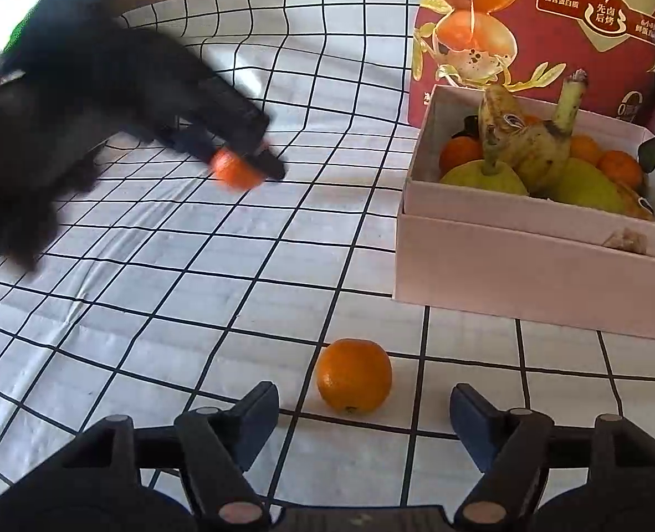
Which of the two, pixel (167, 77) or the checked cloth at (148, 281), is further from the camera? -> the checked cloth at (148, 281)
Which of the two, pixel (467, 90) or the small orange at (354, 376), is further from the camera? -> pixel (467, 90)
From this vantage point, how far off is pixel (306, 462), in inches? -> 5.6in
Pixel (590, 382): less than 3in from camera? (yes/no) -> no
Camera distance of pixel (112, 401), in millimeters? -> 164mm
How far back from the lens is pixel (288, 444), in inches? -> 5.8in
